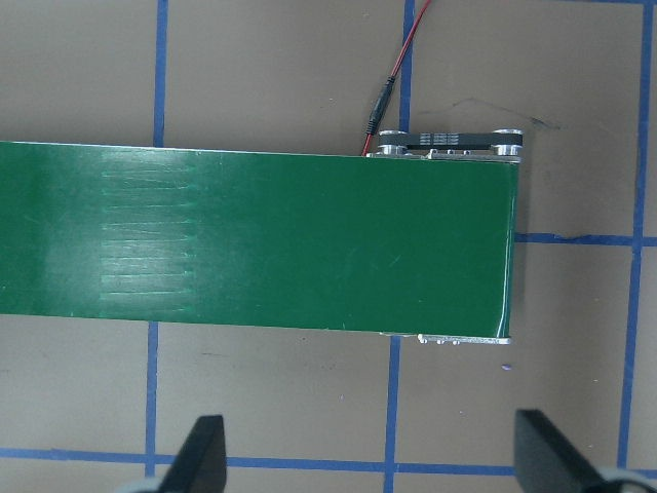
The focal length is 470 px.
Operator: Taking depth into account, what's the distance between the point at 75,226 and the point at 421,81? No need to be exact. Don't use digits.
Robot: Thirty-five centimetres.
Operator: Tell me how far into the scene the point at 421,81 sits, measured from the camera. No need to be exact. Don't use digits.
Robot: Forty-seven centimetres.
Operator: How far from the point at 284,332 is the point at 403,244? No need to be exact. Don't use digits.
Robot: Sixteen centimetres.
Operator: What distance separates the point at 75,226 from the camera? No need to be exact. Don't use digits.
Robot: Forty-one centimetres.
